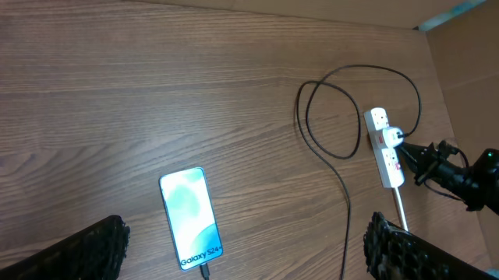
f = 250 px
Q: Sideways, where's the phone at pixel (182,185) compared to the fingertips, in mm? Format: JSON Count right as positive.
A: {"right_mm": -115}
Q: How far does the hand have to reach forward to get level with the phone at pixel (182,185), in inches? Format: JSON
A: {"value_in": 11.1}
